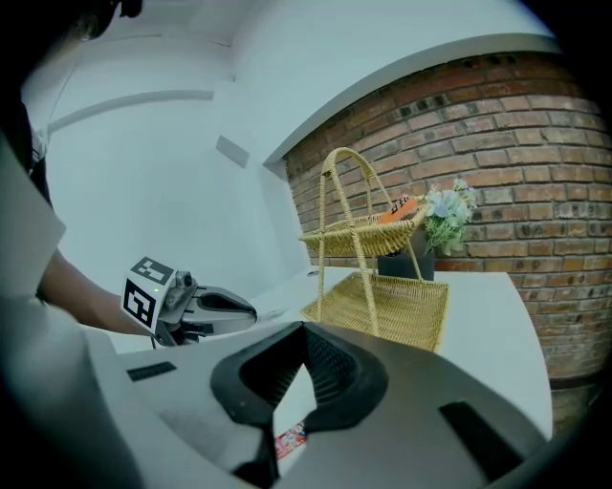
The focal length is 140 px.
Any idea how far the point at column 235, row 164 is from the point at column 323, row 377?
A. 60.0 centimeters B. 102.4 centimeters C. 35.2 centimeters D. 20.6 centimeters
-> B.
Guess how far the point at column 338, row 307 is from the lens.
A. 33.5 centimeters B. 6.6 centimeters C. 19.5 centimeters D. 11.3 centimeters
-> A.
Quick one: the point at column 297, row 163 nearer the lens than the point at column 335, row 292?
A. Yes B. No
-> B.
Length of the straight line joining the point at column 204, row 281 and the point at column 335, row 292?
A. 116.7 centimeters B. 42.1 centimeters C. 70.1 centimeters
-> C.
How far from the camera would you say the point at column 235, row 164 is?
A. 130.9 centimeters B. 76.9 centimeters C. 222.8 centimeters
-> B.
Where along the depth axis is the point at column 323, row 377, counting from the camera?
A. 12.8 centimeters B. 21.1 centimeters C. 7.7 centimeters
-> C.
